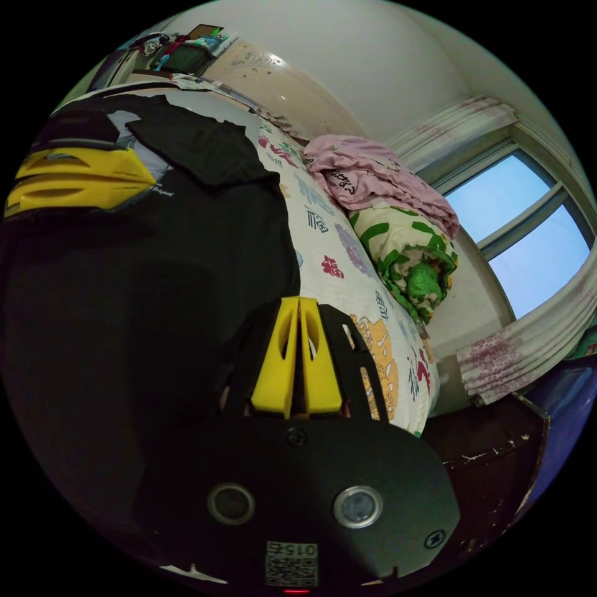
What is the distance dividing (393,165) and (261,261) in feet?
3.651

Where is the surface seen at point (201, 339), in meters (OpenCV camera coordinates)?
(-0.070, 0.027, 0.114)

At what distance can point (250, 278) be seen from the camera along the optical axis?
16.8cm

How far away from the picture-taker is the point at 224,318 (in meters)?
0.134

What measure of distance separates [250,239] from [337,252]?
0.225m

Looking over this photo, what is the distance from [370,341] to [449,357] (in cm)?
104.5

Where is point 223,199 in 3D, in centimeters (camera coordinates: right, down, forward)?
(-8.9, -12.3, 18.0)

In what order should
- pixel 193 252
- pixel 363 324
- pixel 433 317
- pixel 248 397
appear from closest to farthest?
pixel 248 397, pixel 193 252, pixel 363 324, pixel 433 317

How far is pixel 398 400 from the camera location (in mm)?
271

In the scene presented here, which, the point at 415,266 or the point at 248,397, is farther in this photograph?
the point at 415,266

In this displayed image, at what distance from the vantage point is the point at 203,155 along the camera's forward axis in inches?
6.92

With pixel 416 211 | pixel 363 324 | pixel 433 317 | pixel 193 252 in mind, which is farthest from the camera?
pixel 433 317

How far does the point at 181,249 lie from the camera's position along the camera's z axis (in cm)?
12.6

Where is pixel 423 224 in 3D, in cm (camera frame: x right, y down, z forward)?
(50.3, -30.4, 54.6)

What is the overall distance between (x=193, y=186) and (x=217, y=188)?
0.103 feet

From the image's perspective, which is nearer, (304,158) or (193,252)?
(193,252)

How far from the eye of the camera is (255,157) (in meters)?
0.277

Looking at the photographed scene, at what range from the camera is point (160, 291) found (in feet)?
0.341

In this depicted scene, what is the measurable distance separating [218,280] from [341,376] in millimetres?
125

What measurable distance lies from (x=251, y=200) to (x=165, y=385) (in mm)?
236

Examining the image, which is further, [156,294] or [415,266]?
[415,266]

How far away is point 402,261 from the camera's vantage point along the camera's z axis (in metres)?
0.582

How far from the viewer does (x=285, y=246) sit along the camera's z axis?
227 mm
